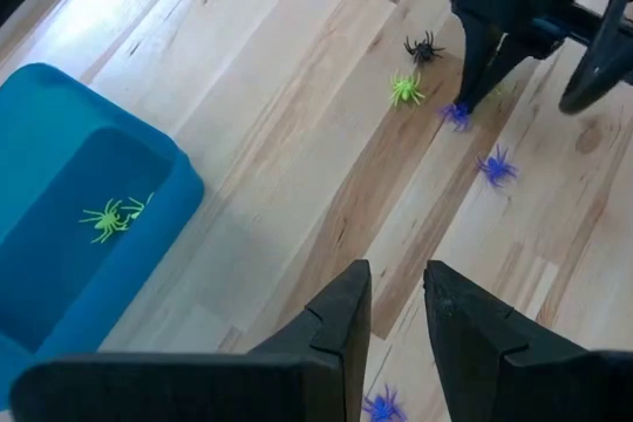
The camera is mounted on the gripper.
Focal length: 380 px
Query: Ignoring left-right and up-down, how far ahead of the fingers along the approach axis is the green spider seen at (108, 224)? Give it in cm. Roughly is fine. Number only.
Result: 17
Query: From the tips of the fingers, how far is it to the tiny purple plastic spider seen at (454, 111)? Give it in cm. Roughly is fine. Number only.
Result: 24
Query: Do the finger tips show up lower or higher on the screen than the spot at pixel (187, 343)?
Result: higher
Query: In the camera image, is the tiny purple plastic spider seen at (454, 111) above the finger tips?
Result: yes
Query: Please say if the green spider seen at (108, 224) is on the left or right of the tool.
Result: left
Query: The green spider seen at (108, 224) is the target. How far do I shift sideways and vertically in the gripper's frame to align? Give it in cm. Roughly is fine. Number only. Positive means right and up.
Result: [-21, -5]
